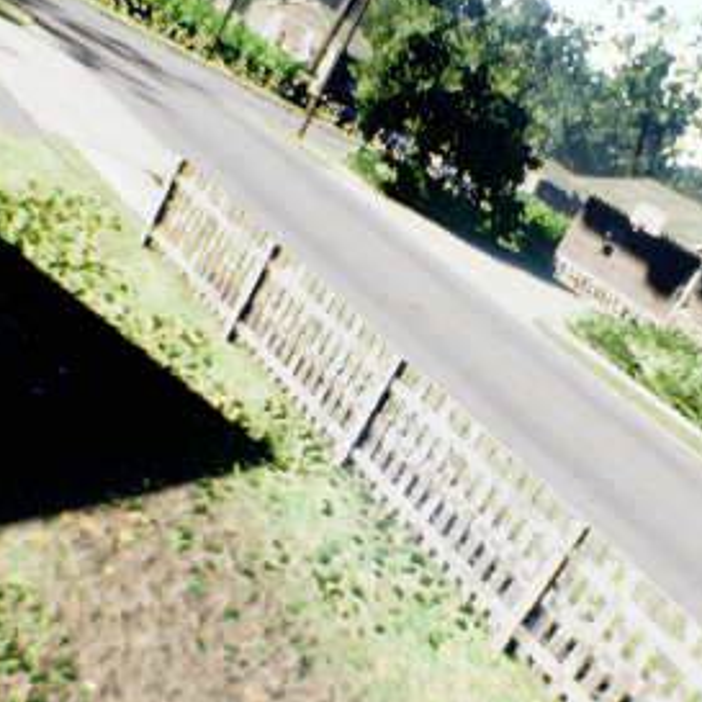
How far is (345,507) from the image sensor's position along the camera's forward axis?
7.56 m

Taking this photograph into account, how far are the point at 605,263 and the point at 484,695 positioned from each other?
3609cm

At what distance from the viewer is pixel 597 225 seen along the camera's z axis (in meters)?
40.1

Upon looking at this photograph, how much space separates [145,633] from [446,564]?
10.2 ft

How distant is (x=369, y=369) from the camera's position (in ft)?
27.1

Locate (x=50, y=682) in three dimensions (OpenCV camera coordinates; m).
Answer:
(-1.48, 1.67, 4.31)

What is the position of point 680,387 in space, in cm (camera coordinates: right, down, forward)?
(909, 97, 2161)

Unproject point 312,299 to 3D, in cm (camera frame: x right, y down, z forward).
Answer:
(-37, -54, 901)

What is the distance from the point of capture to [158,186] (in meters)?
14.7

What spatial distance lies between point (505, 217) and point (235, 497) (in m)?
34.5

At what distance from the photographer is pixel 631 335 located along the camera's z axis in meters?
24.6

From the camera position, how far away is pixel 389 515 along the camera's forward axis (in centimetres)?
768

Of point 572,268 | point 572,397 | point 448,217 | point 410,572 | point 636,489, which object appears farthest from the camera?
point 572,268

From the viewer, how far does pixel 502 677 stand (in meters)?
6.21

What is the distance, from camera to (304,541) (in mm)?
6699

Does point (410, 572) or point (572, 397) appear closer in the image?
point (410, 572)

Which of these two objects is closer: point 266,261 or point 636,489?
point 266,261

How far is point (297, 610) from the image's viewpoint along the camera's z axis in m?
5.75

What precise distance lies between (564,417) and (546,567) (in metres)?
8.95

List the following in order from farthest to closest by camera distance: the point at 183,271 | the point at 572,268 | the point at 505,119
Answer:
the point at 572,268 > the point at 505,119 > the point at 183,271

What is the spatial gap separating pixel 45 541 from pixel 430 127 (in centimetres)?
3153

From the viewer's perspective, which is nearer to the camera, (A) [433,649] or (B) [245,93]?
(A) [433,649]

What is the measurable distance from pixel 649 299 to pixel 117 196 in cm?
3004
